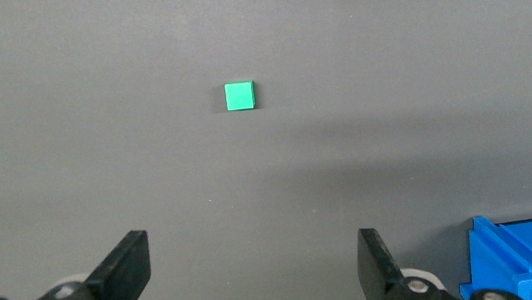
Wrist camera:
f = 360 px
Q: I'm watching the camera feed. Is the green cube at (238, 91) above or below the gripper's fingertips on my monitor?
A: above
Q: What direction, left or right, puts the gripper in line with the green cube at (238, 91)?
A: left
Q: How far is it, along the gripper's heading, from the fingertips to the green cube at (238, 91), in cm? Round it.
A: 34
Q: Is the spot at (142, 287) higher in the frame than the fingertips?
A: no
